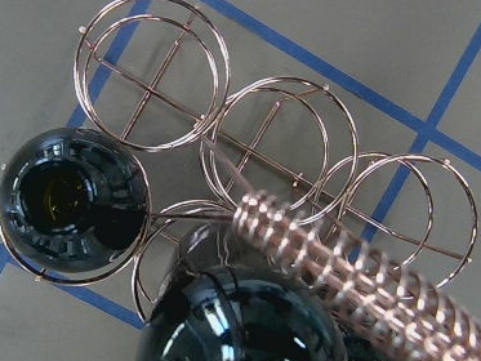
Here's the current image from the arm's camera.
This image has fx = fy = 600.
- Jaw opening for the bottle at pixel (x=74, y=197)? Give it in meters.
= 0.072
- what is distance of the bottle at pixel (x=74, y=197) to the camera
Give it in meters.
= 0.272
